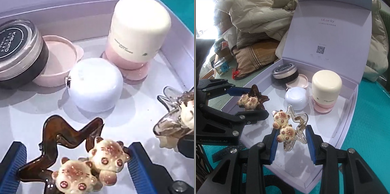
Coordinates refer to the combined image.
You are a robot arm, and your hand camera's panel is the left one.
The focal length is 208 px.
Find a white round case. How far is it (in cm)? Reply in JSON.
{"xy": [96, 89], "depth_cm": 18.1}
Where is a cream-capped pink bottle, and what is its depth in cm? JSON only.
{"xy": [136, 31], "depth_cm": 17.7}
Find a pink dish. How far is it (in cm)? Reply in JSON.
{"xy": [58, 62], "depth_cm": 20.0}
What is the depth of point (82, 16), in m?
0.24
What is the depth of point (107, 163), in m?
0.10
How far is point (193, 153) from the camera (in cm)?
10.3
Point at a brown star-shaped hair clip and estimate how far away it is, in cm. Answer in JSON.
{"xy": [65, 140], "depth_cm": 11.5}
